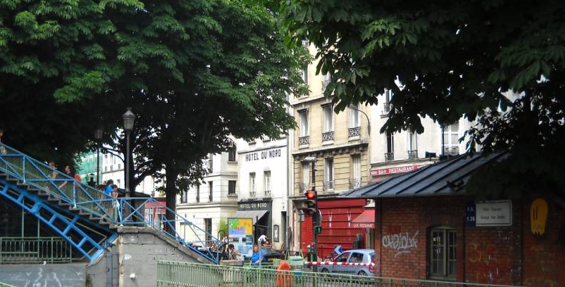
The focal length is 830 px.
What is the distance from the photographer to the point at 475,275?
18333 mm

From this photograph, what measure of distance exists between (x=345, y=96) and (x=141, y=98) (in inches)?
754

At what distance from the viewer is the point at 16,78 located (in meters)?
26.3

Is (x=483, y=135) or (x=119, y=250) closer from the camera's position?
(x=483, y=135)

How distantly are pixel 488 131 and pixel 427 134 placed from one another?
89.2 feet

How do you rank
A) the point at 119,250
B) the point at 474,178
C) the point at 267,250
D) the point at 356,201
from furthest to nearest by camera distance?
1. the point at 356,201
2. the point at 267,250
3. the point at 119,250
4. the point at 474,178

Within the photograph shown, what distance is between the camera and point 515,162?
46.5 ft

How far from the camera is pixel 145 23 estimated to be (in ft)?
91.6

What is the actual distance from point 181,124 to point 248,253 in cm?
1129

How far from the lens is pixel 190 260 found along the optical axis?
2684cm

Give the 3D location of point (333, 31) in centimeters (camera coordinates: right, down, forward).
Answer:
(85, -187, 1379)

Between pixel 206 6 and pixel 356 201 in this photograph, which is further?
pixel 356 201

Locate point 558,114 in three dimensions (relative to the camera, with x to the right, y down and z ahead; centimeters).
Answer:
(504, -52, 1509)

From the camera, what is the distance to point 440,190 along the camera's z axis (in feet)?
61.7

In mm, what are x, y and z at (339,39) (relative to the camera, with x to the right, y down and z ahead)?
(989, -1806, 14282)

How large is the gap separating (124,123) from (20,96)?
405 centimetres

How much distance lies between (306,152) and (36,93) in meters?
27.9

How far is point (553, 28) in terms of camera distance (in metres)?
12.2

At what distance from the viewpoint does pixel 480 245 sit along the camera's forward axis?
59.8ft

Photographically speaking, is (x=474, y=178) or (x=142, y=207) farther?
(x=142, y=207)

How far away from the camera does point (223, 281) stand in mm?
21158

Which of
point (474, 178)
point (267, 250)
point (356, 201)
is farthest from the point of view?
point (356, 201)

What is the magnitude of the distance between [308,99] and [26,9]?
96.5ft
